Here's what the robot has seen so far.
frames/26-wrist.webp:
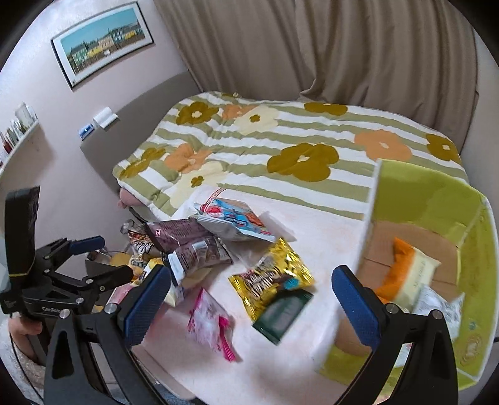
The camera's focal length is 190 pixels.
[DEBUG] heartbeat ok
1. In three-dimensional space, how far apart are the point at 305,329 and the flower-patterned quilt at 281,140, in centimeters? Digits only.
82.0
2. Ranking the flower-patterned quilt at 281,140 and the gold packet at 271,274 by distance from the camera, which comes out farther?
flower-patterned quilt
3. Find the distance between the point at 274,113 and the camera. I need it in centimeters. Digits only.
101.8
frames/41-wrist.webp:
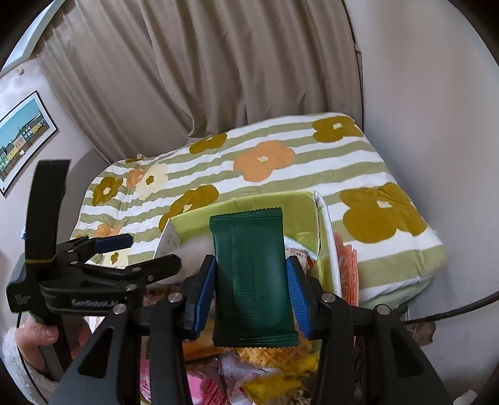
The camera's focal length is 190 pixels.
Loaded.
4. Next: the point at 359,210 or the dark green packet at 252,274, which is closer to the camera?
dark green packet at 252,274
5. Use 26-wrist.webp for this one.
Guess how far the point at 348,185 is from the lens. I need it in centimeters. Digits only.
61.1
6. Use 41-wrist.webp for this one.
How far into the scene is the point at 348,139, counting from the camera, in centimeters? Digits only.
72.7
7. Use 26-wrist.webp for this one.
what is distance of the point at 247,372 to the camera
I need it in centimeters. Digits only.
20.8
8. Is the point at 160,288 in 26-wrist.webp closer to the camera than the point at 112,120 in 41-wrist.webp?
Yes
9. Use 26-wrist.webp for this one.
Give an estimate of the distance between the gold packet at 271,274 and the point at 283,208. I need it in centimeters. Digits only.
16.0
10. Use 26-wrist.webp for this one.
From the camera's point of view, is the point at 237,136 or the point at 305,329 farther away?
point at 237,136
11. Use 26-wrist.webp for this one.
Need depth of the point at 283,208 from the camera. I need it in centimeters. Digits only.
38.5
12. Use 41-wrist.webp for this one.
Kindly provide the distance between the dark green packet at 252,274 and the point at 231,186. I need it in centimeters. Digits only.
72.1
